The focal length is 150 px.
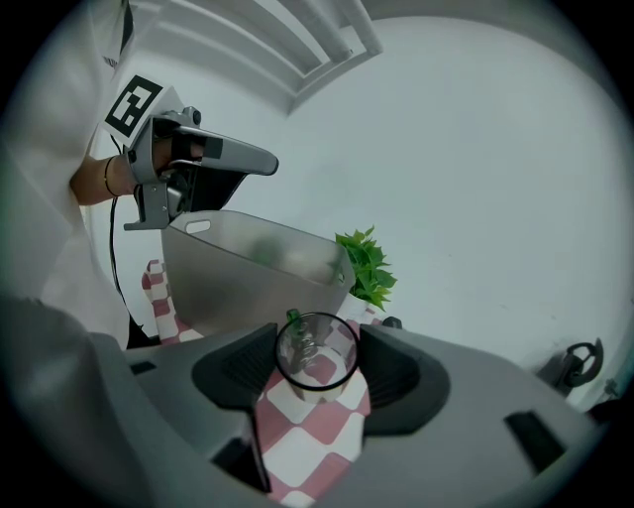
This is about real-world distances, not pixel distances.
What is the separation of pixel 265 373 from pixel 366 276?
1.145 feet

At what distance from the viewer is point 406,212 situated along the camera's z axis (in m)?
0.44

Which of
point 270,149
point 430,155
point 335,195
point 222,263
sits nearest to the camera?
point 222,263

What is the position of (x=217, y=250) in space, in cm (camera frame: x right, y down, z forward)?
(-12.3, -0.1, 16.2)

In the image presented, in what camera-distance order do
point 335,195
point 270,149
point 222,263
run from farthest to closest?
point 270,149, point 335,195, point 222,263

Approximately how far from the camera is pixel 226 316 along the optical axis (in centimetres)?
20.3

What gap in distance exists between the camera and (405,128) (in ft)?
1.31

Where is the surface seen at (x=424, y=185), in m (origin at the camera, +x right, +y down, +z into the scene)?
(0.344, -0.215, 0.400)

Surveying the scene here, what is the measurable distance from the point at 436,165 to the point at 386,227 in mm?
272

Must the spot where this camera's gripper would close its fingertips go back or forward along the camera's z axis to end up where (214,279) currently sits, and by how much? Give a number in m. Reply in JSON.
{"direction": "forward", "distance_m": 0.073}

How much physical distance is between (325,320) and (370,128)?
67.3 cm

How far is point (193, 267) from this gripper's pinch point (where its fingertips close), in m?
0.19

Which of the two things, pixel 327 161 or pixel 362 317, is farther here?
pixel 327 161

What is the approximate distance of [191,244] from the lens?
0.17m

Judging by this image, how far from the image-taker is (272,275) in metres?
0.16

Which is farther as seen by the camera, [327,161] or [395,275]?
[327,161]

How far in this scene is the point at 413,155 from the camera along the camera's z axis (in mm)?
403

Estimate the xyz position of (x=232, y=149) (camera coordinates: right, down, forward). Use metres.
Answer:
(-0.069, -0.082, 0.096)

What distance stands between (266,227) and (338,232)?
290 millimetres

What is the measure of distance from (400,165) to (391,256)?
1.044ft

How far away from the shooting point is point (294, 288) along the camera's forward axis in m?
0.17

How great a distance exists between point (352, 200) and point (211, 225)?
1.543 ft

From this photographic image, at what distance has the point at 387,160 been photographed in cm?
45.4

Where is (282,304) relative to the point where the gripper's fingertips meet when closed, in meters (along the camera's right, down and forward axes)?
(-0.037, 0.012, 0.071)

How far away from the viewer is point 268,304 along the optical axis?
18.0 centimetres

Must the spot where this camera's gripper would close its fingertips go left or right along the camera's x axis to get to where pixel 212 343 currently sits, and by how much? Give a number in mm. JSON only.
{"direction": "left", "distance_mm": 40}

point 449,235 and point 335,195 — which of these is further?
point 335,195
